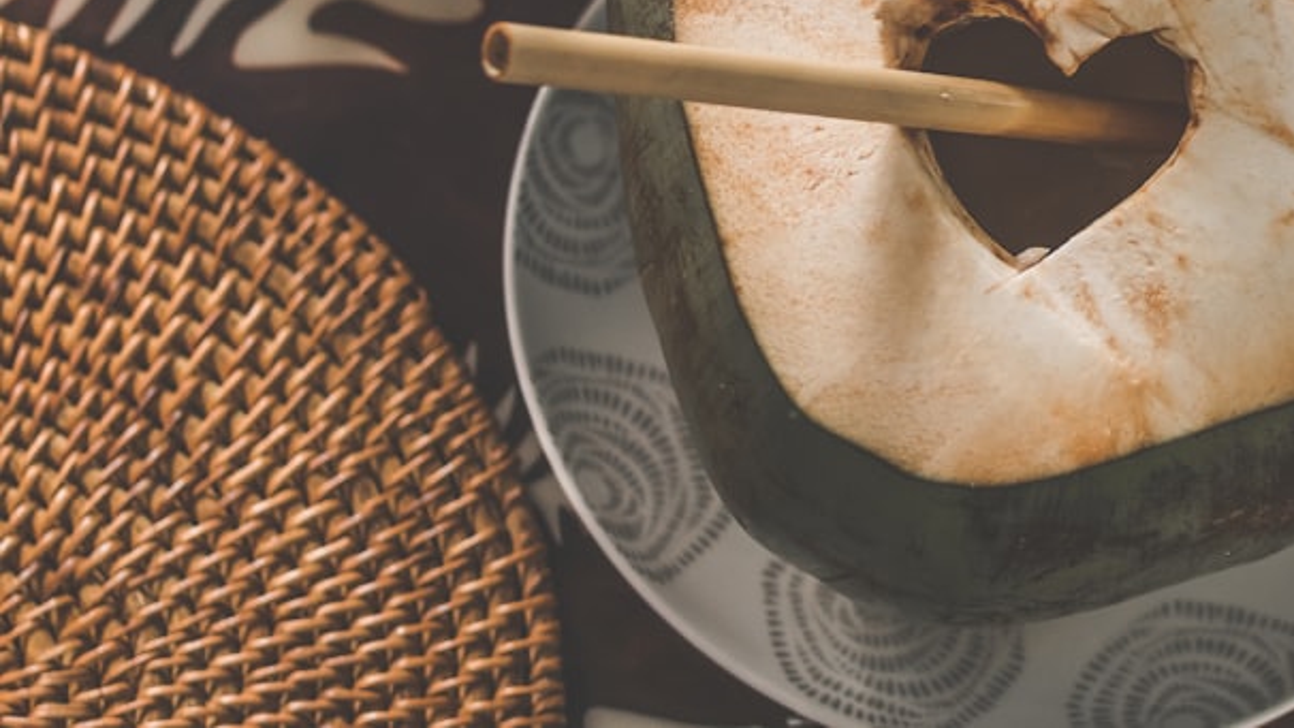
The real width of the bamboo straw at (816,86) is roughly 0.008 m.
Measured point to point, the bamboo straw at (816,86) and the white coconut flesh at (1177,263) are 0.081 m apart.
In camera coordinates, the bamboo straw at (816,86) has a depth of 0.606 m.
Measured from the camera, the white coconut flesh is 0.637 m away.
